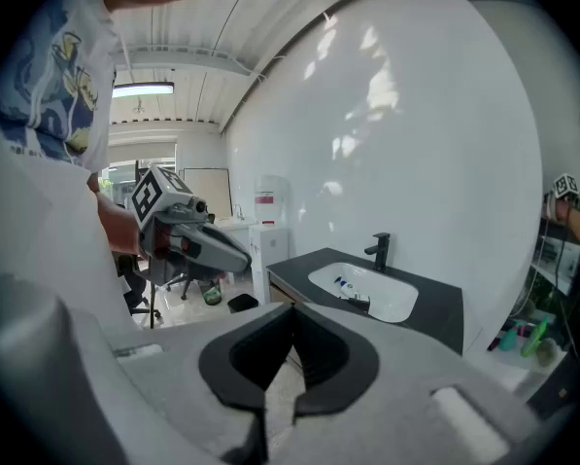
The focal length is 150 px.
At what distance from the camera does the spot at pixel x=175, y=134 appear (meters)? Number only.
2.302
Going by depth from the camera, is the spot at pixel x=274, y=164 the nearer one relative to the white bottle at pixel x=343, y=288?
no
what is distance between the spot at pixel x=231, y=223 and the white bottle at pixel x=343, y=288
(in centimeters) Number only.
164.5
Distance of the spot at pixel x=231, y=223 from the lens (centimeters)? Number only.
189.0
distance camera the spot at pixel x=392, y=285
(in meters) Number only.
0.565
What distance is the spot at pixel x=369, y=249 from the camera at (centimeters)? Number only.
61.4
